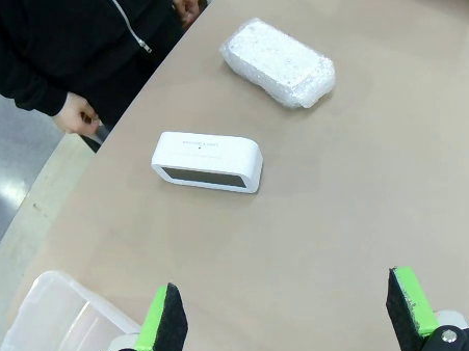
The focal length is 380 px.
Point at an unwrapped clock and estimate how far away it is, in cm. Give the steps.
Location: (207, 161)
Endpoints: (153, 153), (262, 168)
Span in the image = √((262 − 153)² + (168 − 153)²) = 110 px
Actual span ≈ 14.1 cm
Depth = focal length × actual span / span in the image = 380 × 14.1 / 110 = 48.7 cm
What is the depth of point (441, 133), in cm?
48.6
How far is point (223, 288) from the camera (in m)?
0.463
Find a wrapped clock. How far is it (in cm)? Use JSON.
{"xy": [278, 61], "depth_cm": 50.8}
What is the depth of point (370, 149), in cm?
49.7
